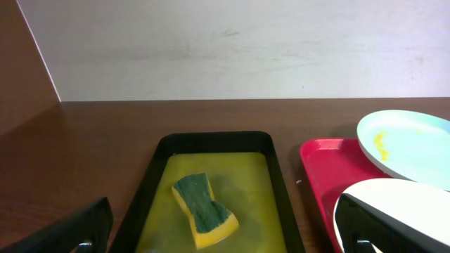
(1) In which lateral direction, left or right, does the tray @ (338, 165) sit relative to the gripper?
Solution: right
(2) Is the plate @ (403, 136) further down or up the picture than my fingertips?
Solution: up
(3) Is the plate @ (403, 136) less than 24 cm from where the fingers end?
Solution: no
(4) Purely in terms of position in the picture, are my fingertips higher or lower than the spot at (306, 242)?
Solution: higher
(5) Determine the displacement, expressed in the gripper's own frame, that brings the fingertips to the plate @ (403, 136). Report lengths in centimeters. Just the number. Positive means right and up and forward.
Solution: [31.3, -11.9, 28.1]
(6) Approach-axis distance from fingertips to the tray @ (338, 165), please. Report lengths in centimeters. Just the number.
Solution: 23.1
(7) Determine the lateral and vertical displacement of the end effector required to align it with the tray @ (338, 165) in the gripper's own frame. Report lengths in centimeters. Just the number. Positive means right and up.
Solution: [18.1, -14.5]
